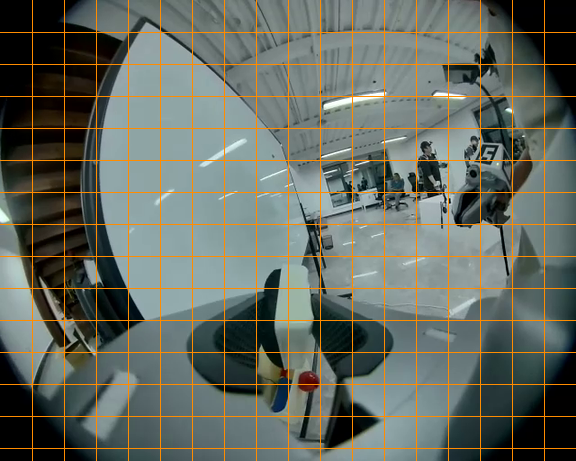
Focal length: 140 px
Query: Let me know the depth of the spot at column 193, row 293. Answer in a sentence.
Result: The depth of the spot at column 193, row 293 is 0.15 m.
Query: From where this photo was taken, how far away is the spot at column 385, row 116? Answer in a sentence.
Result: The spot at column 385, row 116 sits 2.72 m from the camera.
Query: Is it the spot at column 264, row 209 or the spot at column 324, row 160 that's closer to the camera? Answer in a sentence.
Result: Of the two, the spot at column 264, row 209 and the spot at column 324, row 160, the one nearest the camera is the spot at column 264, row 209.
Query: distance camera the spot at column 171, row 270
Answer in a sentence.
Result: From the lens, the spot at column 171, row 270 is about 0.13 m away.
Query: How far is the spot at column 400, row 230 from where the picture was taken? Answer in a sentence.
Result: Measured from the camera, the spot at column 400, row 230 is 2.44 m away.
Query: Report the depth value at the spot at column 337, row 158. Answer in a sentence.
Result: Relative to the camera, the spot at column 337, row 158 sits at a depth of 4.21 m.
